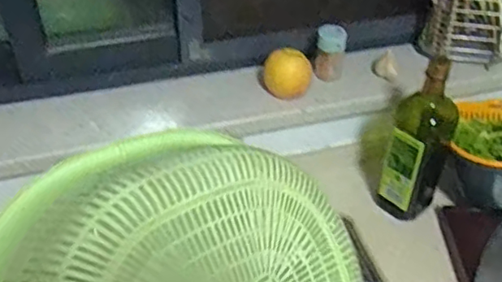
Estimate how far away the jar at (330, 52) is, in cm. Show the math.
Edge pixels: (334, 23), (326, 81)
Physical size ~ 9.4 cm
Size in pixels = sqrt((334 - 326)**2 + (81 - 23)**2) = 59 px
Focal length ~ 570 px
Depth = focal length * physical size / size in pixels = 570 * 9.4 / 59 = 90.8 cm
